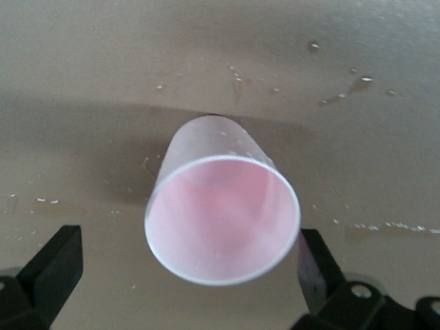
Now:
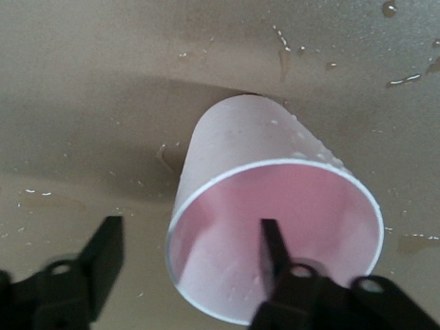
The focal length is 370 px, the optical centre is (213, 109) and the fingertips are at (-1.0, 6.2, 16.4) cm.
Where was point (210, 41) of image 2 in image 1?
[179, 76]
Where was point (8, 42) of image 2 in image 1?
[25, 82]
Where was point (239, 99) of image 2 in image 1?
[203, 119]
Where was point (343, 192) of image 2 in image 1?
[265, 182]
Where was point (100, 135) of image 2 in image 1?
[97, 152]
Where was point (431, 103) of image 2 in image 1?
[356, 116]
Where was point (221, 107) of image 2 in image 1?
[189, 125]
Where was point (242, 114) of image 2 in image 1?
[202, 129]
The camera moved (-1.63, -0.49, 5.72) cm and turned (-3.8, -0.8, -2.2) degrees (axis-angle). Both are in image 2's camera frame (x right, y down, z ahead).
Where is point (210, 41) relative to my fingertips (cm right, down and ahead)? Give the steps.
Same point in image 1: (179, 76)
Lens distortion: small
With the camera's turn undone = (179, 76) rotated by (3.8, 0.8, 2.2) degrees = (186, 50)
Disparity in x = 186 - 210 = -24 px
Pixels from centre = 186 - 213 = -27 px
Depth = (focal length * move right - pixels from centre * move ahead) / disparity = (370 * (-1.63) - (-27) * 5.72) / (-24) = (-603.1 - (-154.44)) / (-24) = -448.66 / (-24) = 18.7 cm
Right of the camera = (x - centre x) * depth / focal length = (210 - 213) * 18.7 / 370 = -0.2 cm
Down from the camera = (y - centre y) * depth / focal length = (41 - 109) * 18.7 / 370 = -3.4 cm
Offset = (right, down, depth) - fingertips = (-0.2, -3.4, 18.7) - (-1.0, 6.2, 16.4) = (0.8, -9.6, 2.3) cm
Between the fingers? no
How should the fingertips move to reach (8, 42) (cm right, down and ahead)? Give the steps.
Same point in image 1: (25, 82)
Lens distortion: small
With the camera's turn undone = (25, 82) rotated by (3.8, 0.8, 2.2) degrees = (32, 50)
Disparity in x = 32 - 8 = 24 px
Pixels from centre = 32 - 213 = -181 px
Depth = (focal length * move right - pixels from centre * move ahead) / disparity = (370 * (-1.63) - (-181) * 5.72) / 24 = (-603.1 - (-1035.32)) / 24 = 432.22 / 24 = 18.0 cm
Right of the camera = (x - centre x) * depth / focal length = (8 - 213) * 18.0 / 370 = -10.0 cm
Down from the camera = (y - centre y) * depth / focal length = (42 - 109) * 18.0 / 370 = -3.3 cm
Offset = (right, down, depth) - fingertips = (-10.0, -3.3, 18.0) - (-1.0, 6.2, 16.4) = (-9.0, -9.5, 1.6) cm
Between the fingers? no
